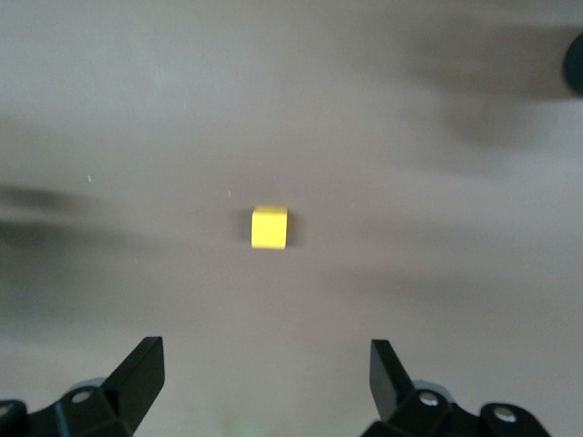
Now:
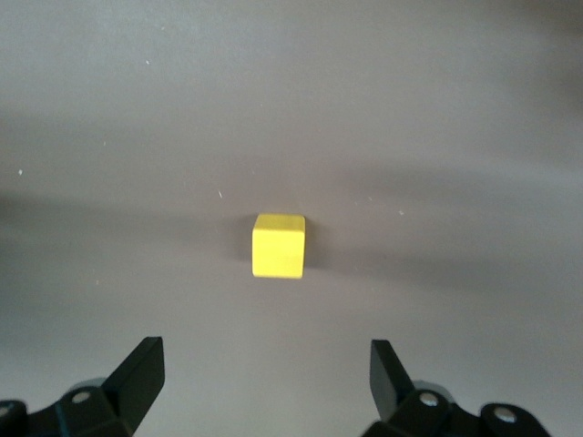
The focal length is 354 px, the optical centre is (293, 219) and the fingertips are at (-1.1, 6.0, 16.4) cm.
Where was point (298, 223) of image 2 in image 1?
[282, 210]
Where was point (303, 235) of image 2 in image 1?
[286, 217]
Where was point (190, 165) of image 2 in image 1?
[209, 174]
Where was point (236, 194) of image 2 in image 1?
[241, 193]
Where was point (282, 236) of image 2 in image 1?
[272, 218]
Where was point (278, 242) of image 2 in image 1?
[269, 223]
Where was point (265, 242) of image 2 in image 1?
[260, 222]
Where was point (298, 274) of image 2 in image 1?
[283, 245]
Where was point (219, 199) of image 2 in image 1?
[228, 197]
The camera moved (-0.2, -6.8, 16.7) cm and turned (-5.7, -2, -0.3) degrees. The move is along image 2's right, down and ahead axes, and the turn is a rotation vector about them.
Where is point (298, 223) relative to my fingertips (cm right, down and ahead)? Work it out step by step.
Match in image 1: (282, 210)
Lens distortion: small
Without the rotation = (282, 210) rotated by (5.7, 2, 0.3) degrees = (294, 175)
Parallax in y = 175 - 223 = -48 px
Pixels from centre = 175 - 219 = -44 px
Depth = (focal length * move down - pixels from centre * move ahead) / parallax = (354 * (-6.8) - (-44) * 16.7) / (-48) = (-2407.2 - (-734.8)) / (-48) = -1672.4 / (-48) = 34.8 cm
Right of the camera = (x - centre x) * depth / focal length = (298 - 293) * 34.8 / 354 = 0.5 cm
Down from the camera = (y - centre y) * depth / focal length = (223 - 219) * 34.8 / 354 = 0.4 cm
Offset = (right, down, depth) - fingertips = (0.5, 0.4, 34.8) - (-1.1, 6.0, 16.4) = (1.6, -5.6, 18.4) cm
If I closed now, would that point be between the fingertips? no
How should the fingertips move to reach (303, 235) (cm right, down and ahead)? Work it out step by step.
Match in image 1: (286, 217)
Lens distortion: small
Without the rotation = (286, 217) rotated by (5.7, 2, 0.3) degrees = (298, 182)
Parallax in y = 182 - 235 = -53 px
Pixels from centre = 182 - 219 = -37 px
Depth = (focal length * move down - pixels from centre * move ahead) / parallax = (354 * (-6.8) - (-37) * 16.7) / (-53) = (-2407.2 - (-617.9)) / (-53) = -1789.3 / (-53) = 33.8 cm
Right of the camera = (x - centre x) * depth / focal length = (303 - 293) * 33.8 / 354 = 1.0 cm
Down from the camera = (y - centre y) * depth / focal length = (235 - 219) * 33.8 / 354 = 1.5 cm
Offset = (right, down, depth) - fingertips = (1.0, 1.5, 33.8) - (-1.1, 6.0, 16.4) = (2.1, -4.5, 17.4) cm
If I closed now, would that point be between the fingertips? no
